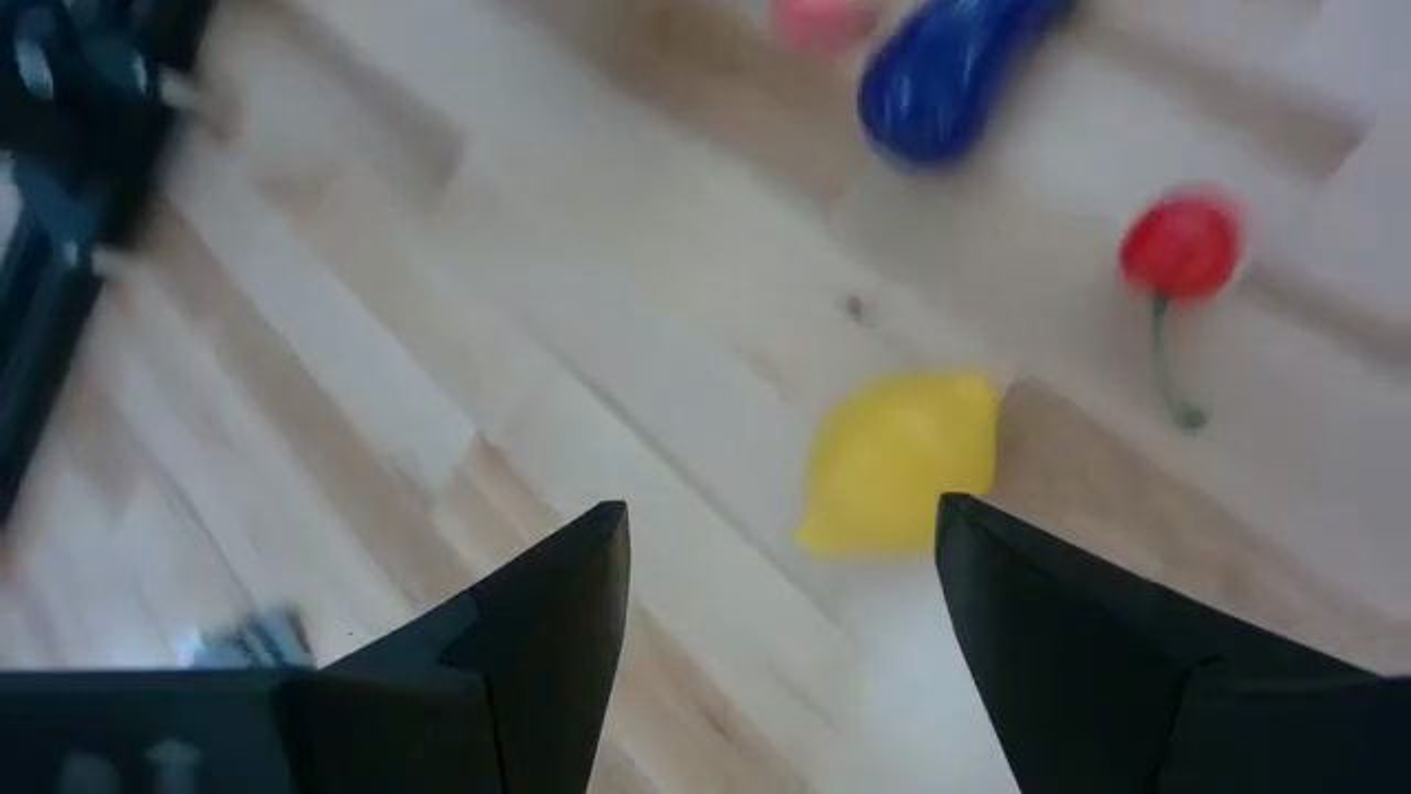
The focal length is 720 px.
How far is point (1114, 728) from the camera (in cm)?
6.5
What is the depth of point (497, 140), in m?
0.28
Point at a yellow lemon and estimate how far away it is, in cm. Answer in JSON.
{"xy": [905, 444], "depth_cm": 17.0}
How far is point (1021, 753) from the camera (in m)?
0.08
